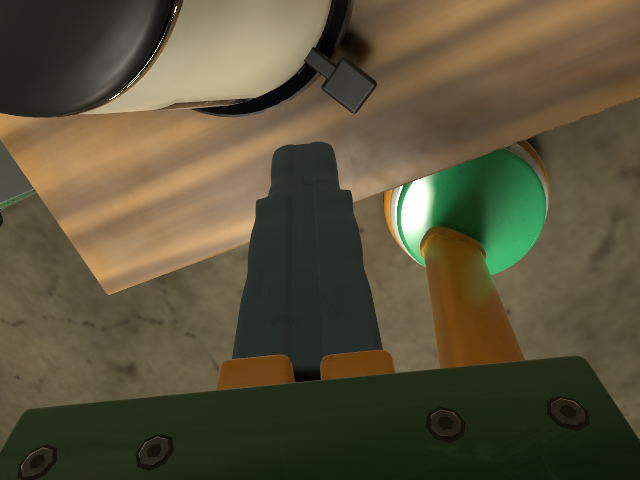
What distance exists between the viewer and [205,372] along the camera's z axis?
1705 mm

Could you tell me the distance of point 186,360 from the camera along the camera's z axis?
1.694 metres

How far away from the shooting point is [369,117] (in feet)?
1.132

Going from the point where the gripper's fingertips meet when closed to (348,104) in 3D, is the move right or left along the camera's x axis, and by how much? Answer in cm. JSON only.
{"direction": "right", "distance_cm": 2.5}

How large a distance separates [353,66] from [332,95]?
0.023 meters

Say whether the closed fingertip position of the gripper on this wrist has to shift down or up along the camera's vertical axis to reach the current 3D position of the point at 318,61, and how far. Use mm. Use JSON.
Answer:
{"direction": "up", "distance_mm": 89}

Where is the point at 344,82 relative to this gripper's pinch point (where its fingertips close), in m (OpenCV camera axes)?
(0.022, -0.076, 0.132)

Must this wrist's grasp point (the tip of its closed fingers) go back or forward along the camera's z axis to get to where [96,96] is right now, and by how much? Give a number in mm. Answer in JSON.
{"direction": "back", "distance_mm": 23}

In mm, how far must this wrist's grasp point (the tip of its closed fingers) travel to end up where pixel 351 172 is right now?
203

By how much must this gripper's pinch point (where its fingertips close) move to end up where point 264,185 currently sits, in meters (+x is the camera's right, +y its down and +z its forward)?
(-0.041, -0.018, 0.215)

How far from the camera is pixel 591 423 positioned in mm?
55

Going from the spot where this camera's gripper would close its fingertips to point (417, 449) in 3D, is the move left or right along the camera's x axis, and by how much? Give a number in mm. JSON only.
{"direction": "right", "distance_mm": 17}

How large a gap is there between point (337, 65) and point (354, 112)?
0.105 ft

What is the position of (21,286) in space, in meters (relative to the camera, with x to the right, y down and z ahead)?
(-1.100, 0.171, 1.663)

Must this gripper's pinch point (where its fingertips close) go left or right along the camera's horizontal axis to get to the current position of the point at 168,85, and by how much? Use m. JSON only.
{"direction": "left", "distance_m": 0.051}

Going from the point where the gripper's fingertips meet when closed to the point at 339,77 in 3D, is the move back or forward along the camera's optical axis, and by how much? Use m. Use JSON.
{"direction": "forward", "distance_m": 0.132}

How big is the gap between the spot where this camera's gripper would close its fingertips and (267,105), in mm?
183

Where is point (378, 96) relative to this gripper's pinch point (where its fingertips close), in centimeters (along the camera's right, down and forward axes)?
(4.9, -8.0, 17.2)

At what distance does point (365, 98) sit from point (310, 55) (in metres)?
0.045

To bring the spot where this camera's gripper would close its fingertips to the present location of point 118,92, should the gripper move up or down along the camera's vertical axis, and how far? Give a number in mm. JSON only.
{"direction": "up", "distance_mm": 20}
